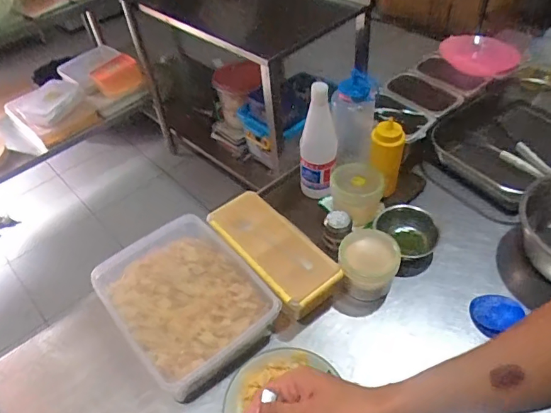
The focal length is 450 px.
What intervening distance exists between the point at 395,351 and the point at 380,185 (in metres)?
0.30

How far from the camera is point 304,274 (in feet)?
2.49

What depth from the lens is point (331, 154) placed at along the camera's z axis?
0.87 metres

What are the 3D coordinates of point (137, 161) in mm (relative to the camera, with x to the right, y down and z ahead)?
(-640, -207, 2108)

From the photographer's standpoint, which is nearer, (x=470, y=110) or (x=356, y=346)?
(x=356, y=346)

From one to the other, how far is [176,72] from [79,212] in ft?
2.49

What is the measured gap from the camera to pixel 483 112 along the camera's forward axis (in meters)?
1.14

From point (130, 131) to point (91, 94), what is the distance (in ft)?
1.14

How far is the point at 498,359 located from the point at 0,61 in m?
2.33

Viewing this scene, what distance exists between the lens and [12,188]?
2023mm

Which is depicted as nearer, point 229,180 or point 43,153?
point 43,153

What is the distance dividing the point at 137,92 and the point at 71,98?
0.861 ft

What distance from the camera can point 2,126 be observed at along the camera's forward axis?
1961mm

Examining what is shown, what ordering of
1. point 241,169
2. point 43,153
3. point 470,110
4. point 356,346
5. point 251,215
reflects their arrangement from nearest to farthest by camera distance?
point 356,346 < point 251,215 < point 470,110 < point 43,153 < point 241,169

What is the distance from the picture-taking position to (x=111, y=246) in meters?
1.93

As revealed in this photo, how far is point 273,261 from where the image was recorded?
2.593ft

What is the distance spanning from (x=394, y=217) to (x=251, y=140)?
107.6cm

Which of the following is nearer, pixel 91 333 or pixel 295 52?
pixel 91 333

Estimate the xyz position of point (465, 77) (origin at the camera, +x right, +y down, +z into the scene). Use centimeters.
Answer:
(42.8, -29.1, 102.5)

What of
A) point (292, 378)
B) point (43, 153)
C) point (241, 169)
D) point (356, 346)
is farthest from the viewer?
point (241, 169)

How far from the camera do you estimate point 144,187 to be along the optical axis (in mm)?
2068

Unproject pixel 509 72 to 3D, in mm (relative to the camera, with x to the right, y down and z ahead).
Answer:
(550, -314, 1069)

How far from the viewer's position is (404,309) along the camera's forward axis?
2.538ft
